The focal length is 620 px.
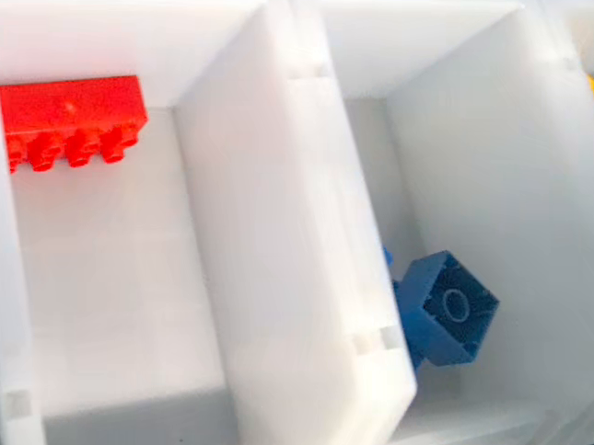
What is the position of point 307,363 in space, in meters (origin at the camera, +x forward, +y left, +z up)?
(0.226, -0.001, -0.045)

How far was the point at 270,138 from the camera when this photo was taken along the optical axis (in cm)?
23.0

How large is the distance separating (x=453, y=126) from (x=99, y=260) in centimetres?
17.1

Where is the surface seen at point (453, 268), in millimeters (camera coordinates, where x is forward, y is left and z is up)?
(296, -58, -18)

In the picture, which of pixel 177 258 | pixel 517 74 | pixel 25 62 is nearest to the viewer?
pixel 25 62

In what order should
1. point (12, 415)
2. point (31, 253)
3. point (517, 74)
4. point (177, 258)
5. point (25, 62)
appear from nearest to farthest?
1. point (12, 415)
2. point (25, 62)
3. point (31, 253)
4. point (177, 258)
5. point (517, 74)

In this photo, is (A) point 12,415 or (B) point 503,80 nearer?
(A) point 12,415

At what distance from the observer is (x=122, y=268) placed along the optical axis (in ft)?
0.822

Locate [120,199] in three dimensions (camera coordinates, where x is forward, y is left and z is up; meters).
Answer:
(0.257, 0.074, 0.008)

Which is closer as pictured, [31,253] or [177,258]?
[31,253]

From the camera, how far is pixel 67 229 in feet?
0.789

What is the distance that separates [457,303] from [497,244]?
1.34 inches

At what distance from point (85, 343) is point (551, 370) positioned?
0.189 m

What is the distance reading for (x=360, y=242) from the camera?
22.2 cm

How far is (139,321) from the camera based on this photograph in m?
0.250

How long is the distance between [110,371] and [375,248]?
0.107 m

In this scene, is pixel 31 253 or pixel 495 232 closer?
pixel 31 253

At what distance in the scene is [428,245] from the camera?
0.341 meters

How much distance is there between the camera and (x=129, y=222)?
257 mm

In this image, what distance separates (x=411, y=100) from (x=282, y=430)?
168 mm

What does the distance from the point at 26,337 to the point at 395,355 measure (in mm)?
118

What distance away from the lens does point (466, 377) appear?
33.2 centimetres

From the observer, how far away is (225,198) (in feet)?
0.835
